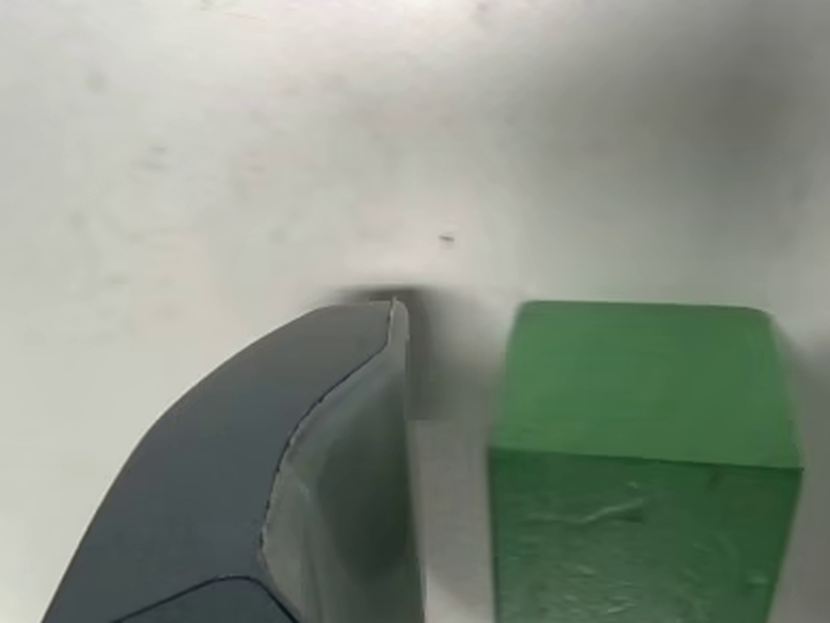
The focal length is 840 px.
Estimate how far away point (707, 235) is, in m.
0.127
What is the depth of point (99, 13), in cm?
12.8
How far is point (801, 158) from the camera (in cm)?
11.7
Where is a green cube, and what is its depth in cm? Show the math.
Position in the image: (643, 449)
Opposite edges: (490, 473), (799, 489)
Size in the image = √((799 - 490)² + (489 - 473)²) = 309 px
Real size ≈ 3.9 cm
Depth = focal length · real size / size in the image = 840 · 3.9 / 309 = 10.6 cm
